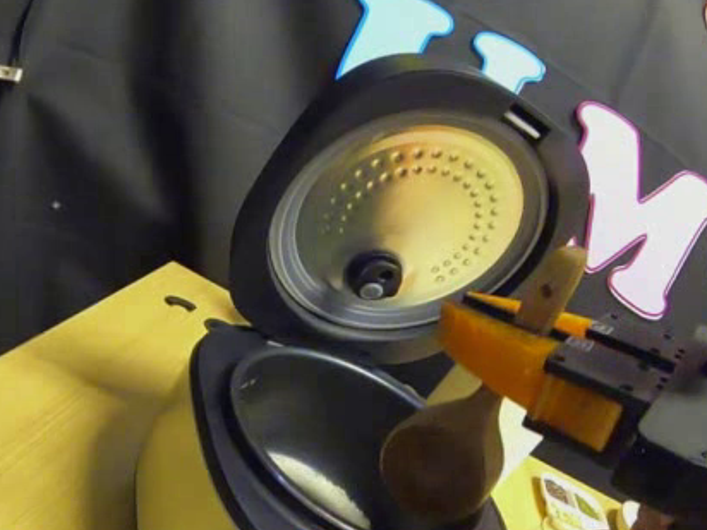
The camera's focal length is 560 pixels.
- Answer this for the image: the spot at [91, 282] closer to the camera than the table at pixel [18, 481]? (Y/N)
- N
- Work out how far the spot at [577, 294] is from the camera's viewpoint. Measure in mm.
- 932 millimeters
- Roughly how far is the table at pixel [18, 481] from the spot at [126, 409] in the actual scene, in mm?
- 156 millimeters
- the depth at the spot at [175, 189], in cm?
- 86.9 centimeters
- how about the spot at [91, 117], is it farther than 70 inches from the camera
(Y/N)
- N
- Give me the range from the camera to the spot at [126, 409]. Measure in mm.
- 460 millimeters
